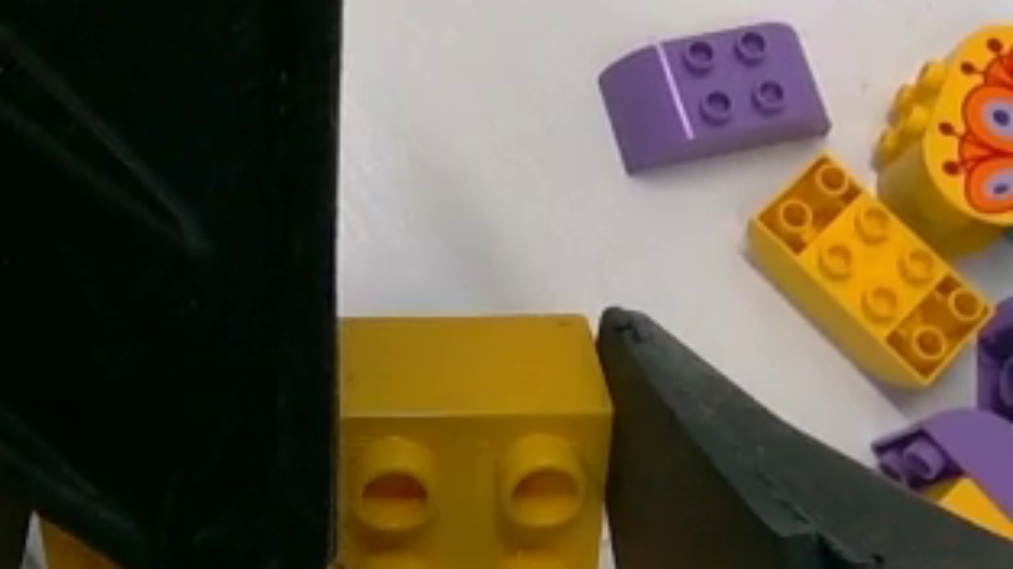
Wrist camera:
(1) To shove the purple brick located at x=716, y=92 toward the middle of the image, which side of it do you press on, left or right?
Solution: right
(2) Were this image turned on its side counterclockwise, would the purple brick located at x=716, y=92 be shown above or below the yellow lego brick located at x=891, y=302?
Solution: below
